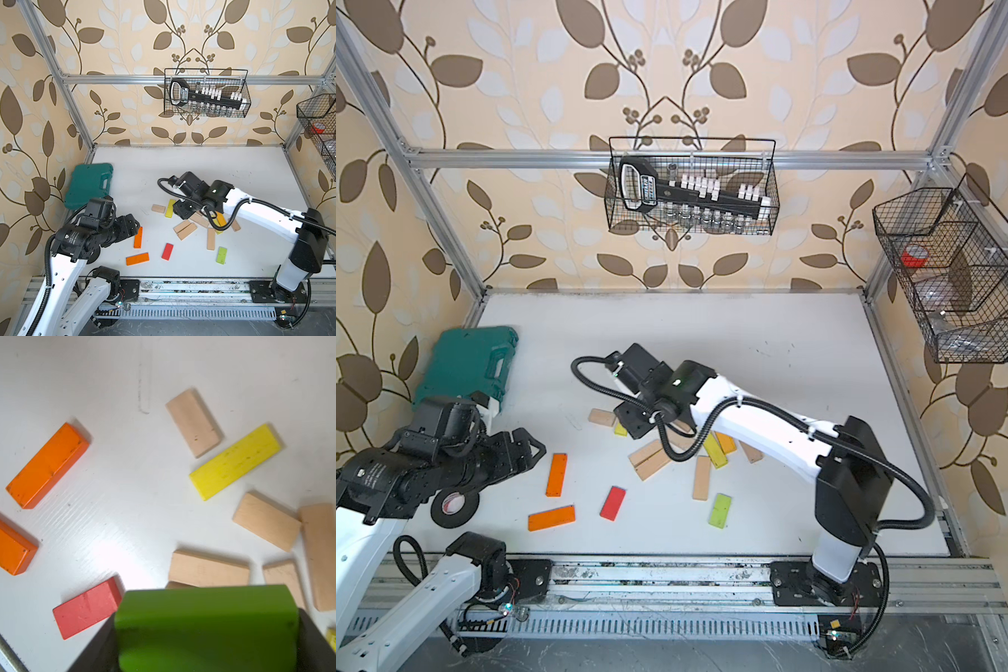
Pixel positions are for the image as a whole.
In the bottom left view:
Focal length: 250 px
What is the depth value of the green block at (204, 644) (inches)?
around 3.2 in

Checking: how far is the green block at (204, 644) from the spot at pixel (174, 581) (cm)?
around 16.8 cm

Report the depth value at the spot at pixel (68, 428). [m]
around 0.260 m

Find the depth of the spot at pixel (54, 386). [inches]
around 11.0 in

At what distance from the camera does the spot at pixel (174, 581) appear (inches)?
around 9.8 in

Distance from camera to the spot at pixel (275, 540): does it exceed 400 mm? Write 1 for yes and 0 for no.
0

